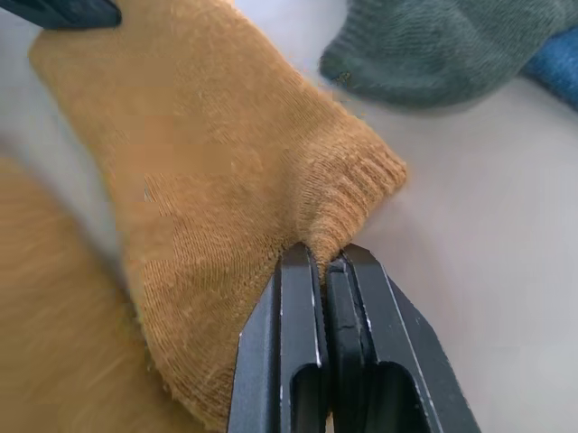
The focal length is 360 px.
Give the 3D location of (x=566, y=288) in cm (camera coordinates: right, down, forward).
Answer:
(8.1, 2.1, 10.1)

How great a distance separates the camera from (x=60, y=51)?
0.136m

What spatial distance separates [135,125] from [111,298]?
59mm

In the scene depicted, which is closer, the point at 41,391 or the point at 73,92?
the point at 41,391

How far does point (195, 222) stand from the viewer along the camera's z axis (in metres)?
0.104

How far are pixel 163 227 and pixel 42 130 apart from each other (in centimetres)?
8.4

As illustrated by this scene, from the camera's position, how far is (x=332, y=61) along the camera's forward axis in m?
0.133

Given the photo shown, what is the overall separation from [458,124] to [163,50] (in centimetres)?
11.0

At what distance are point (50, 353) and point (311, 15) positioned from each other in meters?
0.154

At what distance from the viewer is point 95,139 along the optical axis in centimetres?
12.4

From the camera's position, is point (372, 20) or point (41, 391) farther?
point (372, 20)

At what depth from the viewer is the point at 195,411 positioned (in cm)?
8.6

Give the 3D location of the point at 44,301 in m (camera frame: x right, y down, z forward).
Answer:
(-0.064, 0.023, 0.093)

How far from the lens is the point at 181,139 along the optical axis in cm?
11.8

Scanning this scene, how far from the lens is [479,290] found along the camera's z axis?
0.331ft

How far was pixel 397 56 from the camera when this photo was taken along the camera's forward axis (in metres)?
0.123

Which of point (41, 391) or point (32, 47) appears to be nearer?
point (41, 391)

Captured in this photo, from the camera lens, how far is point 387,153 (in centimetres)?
9.8

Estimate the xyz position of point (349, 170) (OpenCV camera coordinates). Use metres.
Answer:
(0.017, -0.012, 0.094)

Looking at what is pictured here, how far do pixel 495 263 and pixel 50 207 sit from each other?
0.146m
